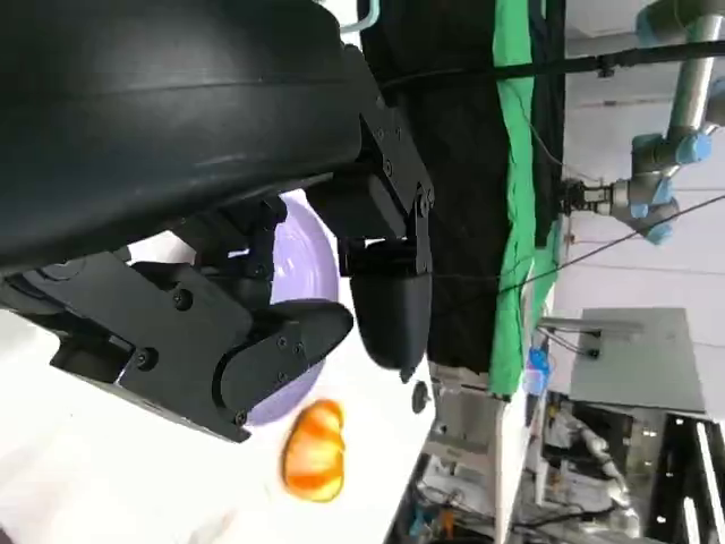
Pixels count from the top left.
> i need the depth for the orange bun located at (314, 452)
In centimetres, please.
42.5 cm
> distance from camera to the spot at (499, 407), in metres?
1.055 m
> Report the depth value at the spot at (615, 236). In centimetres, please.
176.8 cm
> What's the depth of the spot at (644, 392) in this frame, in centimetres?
116.5 cm
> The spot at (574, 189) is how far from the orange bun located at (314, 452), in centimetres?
115.1 cm
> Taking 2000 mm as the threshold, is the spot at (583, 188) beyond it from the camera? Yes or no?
no
